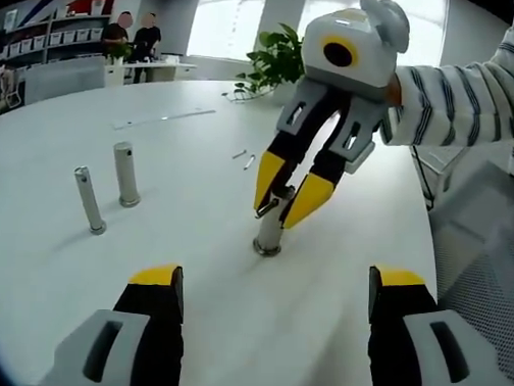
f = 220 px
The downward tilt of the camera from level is 33 deg.
